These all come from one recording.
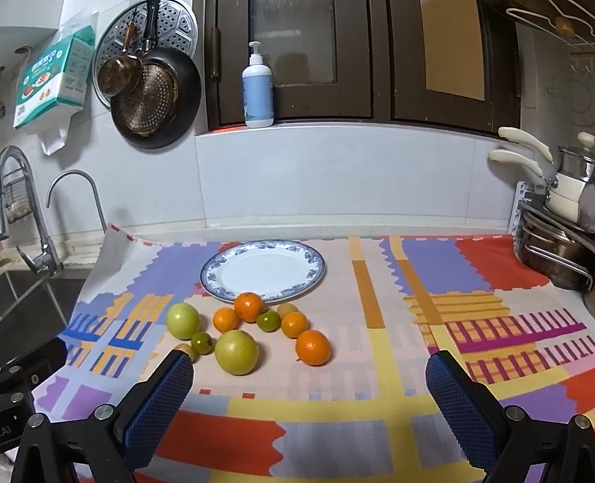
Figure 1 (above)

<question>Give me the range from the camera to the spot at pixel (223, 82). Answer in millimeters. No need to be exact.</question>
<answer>About 553 millimeters.</answer>
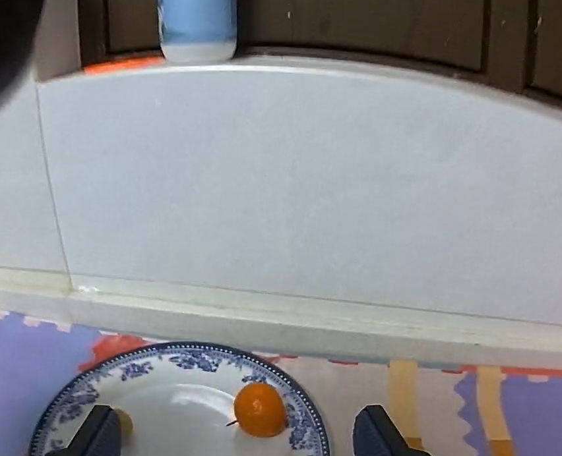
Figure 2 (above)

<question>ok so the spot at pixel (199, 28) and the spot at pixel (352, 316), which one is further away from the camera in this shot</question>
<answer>I'd go with the spot at pixel (352, 316).</answer>
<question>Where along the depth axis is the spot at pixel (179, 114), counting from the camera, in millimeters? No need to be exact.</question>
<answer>It's about 288 millimeters away.</answer>
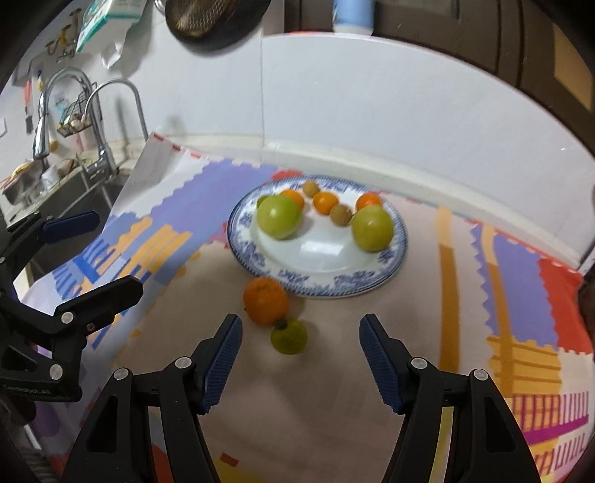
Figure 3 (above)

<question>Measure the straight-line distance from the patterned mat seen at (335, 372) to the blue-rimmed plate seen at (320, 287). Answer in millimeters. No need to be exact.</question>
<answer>I'd say 80 millimeters.</answer>
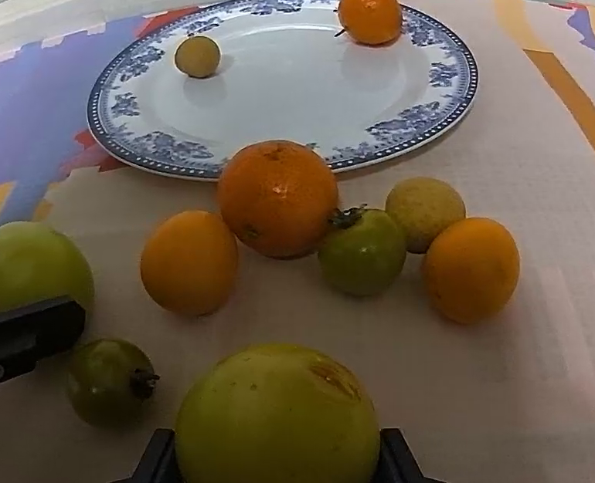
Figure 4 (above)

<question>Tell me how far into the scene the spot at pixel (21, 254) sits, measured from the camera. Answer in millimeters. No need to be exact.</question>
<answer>Close to 137 millimeters.</answer>
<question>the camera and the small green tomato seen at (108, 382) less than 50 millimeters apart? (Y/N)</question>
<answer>N</answer>
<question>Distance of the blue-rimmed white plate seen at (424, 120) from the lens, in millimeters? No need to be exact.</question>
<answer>Roughly 209 millimeters from the viewpoint.</answer>
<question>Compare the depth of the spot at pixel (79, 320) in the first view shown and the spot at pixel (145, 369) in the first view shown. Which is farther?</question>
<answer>I'd go with the spot at pixel (79, 320) in the first view shown.</answer>
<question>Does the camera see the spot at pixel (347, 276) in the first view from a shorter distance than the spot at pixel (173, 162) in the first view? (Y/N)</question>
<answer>Y</answer>
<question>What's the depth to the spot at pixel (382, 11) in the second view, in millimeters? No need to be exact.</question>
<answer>303 millimeters from the camera.</answer>
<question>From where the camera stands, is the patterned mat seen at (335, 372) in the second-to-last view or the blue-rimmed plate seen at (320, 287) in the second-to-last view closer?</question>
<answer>The patterned mat, I think.</answer>
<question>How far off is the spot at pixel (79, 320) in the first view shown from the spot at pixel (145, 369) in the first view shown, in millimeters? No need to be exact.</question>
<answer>I get 215 millimeters.</answer>
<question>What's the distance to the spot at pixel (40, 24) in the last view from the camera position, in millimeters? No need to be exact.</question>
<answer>It's roughly 342 millimeters from the lens.</answer>
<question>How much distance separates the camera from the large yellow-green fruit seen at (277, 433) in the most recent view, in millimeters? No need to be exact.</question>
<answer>That's 87 millimeters.</answer>
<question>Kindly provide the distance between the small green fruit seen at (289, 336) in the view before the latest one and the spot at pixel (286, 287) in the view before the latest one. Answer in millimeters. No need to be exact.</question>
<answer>Best guess: 54 millimeters.</answer>
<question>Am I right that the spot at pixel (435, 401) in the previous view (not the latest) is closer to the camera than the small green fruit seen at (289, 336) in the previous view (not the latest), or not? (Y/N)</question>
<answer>Y</answer>
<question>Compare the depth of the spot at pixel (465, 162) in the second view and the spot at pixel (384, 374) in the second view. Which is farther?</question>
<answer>Farther: the spot at pixel (384, 374) in the second view</answer>
